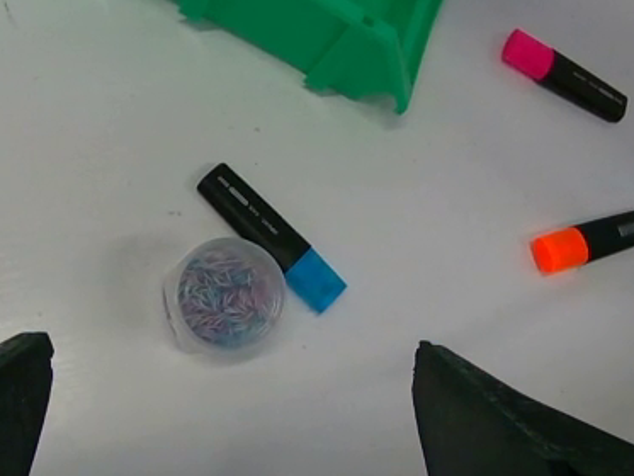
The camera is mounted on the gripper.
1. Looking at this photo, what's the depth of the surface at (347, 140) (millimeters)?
442 mm.
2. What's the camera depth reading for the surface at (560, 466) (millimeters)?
80 mm.
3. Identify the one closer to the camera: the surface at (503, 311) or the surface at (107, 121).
The surface at (107, 121).
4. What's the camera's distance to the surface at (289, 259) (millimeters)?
389 mm.
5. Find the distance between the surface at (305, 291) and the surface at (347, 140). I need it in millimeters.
111 mm.
